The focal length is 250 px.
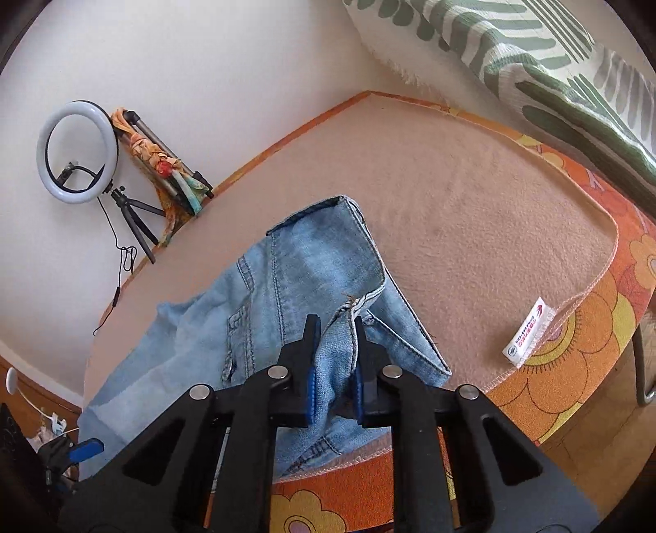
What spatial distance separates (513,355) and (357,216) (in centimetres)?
14.3

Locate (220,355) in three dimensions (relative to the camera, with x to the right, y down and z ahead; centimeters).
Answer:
(-9.7, 8.7, 19.9)

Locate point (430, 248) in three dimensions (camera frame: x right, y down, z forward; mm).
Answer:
(80, -8, 190)

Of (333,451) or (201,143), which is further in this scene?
(201,143)

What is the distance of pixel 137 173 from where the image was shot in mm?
472

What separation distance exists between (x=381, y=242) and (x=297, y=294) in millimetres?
89

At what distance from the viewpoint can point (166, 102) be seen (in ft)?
1.324

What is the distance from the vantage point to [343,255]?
0.179 meters

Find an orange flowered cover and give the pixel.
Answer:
(574,353)

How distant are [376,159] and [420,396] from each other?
0.294m

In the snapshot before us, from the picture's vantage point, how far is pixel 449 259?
17.6 centimetres

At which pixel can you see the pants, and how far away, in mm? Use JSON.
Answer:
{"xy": [287, 295], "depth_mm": 181}

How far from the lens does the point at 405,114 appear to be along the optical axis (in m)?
0.348

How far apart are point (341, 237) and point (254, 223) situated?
0.661ft

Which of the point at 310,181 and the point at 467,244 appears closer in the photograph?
the point at 467,244

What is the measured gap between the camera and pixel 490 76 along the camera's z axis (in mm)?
223

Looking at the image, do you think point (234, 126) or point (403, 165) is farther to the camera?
point (234, 126)

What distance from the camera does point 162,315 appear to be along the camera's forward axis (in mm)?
271

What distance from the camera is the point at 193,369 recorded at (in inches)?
8.02
